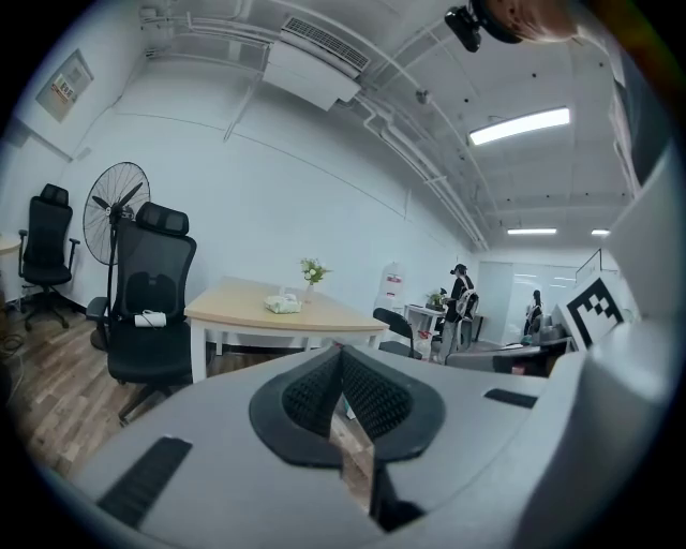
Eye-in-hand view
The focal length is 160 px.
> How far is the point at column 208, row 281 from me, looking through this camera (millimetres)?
1190 millimetres
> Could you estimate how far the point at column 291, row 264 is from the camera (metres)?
1.575 metres
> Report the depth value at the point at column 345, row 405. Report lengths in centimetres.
100.4 centimetres
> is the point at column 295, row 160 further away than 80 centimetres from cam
Yes
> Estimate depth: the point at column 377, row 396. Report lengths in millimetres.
70 millimetres
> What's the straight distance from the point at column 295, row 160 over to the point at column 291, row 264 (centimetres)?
111.3 centimetres
